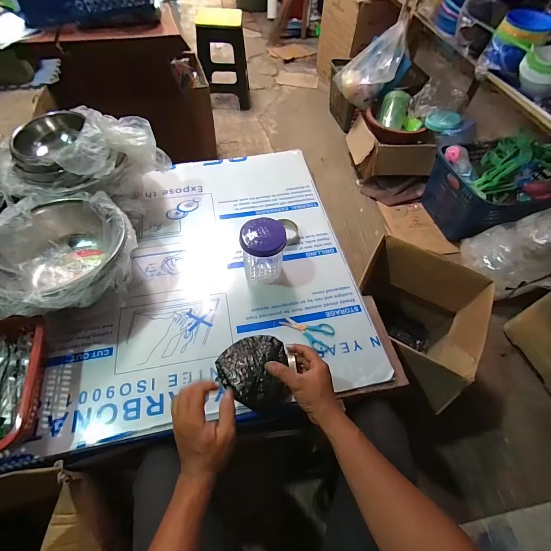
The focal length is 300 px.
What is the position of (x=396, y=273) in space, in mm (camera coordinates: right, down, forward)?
(410, -6, 1012)

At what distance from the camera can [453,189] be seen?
1.321 metres

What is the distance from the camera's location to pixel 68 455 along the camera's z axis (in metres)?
0.529

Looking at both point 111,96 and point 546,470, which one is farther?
point 111,96

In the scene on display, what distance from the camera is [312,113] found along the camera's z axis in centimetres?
197.2

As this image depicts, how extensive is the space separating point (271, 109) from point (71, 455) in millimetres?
2117

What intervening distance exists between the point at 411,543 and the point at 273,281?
0.535 metres

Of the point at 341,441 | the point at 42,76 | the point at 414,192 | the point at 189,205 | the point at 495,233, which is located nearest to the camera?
the point at 341,441

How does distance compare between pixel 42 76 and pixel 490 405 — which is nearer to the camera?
pixel 490 405

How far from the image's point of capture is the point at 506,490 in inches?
36.26

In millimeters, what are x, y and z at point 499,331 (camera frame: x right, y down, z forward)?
(868, 216, 1158)

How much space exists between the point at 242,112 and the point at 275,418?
6.334 feet

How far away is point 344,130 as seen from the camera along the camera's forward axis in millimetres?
1848

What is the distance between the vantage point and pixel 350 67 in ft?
5.052

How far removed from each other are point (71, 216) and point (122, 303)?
225mm

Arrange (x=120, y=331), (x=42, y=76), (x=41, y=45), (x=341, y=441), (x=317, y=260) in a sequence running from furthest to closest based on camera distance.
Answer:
(x=42, y=76) → (x=41, y=45) → (x=317, y=260) → (x=120, y=331) → (x=341, y=441)

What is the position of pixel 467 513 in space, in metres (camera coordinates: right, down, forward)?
(0.603, 0.747, 0.937)

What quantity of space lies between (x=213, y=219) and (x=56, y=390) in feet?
1.786

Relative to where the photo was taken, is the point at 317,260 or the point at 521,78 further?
the point at 521,78

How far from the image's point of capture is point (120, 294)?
656 millimetres

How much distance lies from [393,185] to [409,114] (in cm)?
34.6

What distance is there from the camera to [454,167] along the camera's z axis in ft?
4.332

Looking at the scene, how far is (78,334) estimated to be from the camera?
0.654 metres
